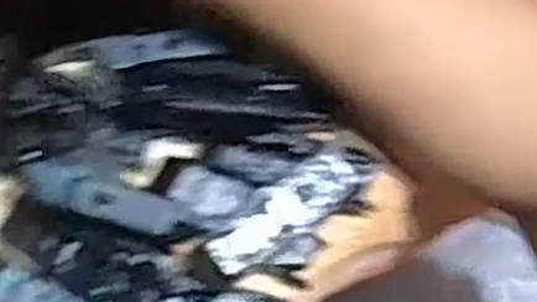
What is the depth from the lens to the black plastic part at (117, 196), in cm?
31.5
